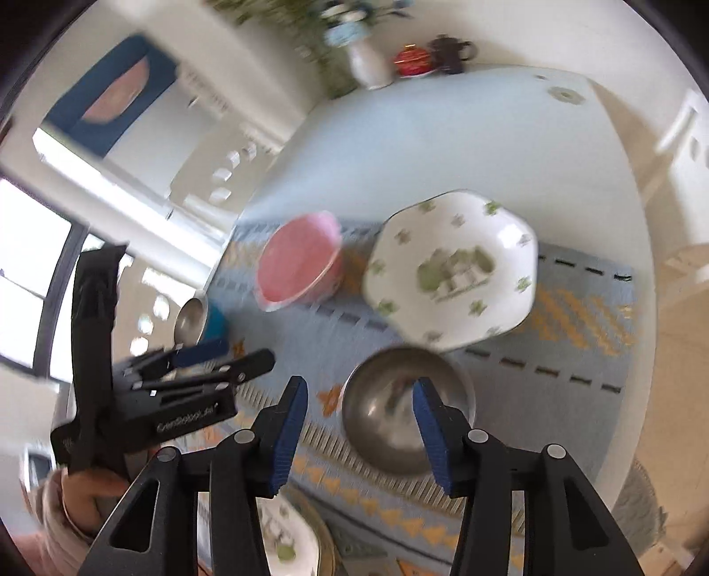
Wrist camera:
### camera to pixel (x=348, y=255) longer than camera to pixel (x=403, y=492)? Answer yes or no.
Yes.

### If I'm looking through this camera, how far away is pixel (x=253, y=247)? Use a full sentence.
The depth of pixel (x=253, y=247) is 505 mm.

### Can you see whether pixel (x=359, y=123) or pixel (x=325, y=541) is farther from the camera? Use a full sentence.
Of the two, pixel (x=359, y=123) and pixel (x=325, y=541), the farther is pixel (x=359, y=123).

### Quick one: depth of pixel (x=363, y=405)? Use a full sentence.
Pixel (x=363, y=405) appears at a camera distance of 249 mm.

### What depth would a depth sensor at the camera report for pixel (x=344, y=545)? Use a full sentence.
Pixel (x=344, y=545) sits 250 mm from the camera.

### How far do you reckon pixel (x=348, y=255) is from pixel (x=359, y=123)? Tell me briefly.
Straight-line distance, pixel (x=348, y=255) to pixel (x=359, y=123): 367 mm.

